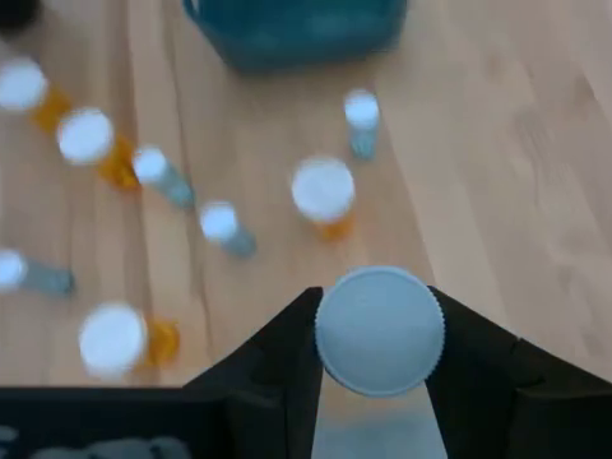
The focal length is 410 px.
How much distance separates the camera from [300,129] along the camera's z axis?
38.7cm

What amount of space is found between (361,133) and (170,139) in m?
0.192

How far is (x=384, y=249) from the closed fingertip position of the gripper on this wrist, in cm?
23.7

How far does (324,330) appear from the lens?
0.083 meters

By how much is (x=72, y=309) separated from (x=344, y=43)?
33.6 centimetres

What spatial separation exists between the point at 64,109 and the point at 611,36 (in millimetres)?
516

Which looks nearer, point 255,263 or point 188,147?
point 255,263

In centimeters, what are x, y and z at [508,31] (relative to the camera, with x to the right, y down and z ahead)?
(19.6, -19.2, 38.7)

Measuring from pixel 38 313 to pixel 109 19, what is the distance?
321mm

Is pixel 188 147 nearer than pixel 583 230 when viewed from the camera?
No

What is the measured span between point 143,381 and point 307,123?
0.869ft

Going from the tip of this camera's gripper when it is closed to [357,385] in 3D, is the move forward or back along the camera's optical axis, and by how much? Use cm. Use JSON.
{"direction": "back", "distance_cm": 2.7}

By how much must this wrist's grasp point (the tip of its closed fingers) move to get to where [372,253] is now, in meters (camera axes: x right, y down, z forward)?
(0.040, 0.001, 0.233)

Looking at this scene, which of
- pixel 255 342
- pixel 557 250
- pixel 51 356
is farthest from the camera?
pixel 51 356

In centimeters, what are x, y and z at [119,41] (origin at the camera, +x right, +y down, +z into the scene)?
(-20.1, -20.3, 45.3)

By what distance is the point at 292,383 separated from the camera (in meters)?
0.063

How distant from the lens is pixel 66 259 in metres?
0.381

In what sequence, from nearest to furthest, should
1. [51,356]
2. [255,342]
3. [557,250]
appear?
[255,342] → [557,250] → [51,356]

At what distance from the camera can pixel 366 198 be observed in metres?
0.356

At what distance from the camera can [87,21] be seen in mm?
468

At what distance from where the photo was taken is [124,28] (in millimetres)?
457

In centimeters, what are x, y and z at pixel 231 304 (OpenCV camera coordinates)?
(-6.2, 6.2, 34.6)

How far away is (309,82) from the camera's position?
40.1 cm

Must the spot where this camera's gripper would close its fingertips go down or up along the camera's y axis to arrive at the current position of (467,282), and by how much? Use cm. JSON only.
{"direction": "down", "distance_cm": 2.3}

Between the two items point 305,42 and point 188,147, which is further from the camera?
point 188,147

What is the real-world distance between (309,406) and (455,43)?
0.405 m

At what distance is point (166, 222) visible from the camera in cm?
37.7
